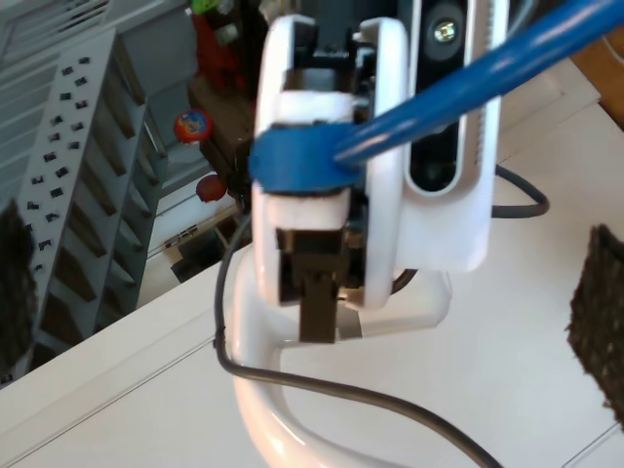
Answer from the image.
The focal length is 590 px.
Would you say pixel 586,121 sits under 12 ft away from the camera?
yep
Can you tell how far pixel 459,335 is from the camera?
5.4 ft
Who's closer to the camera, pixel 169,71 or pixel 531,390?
pixel 531,390
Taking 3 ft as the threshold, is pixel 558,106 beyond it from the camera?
yep
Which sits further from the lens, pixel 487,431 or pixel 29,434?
pixel 487,431
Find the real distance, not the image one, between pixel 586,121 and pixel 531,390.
3.1 ft
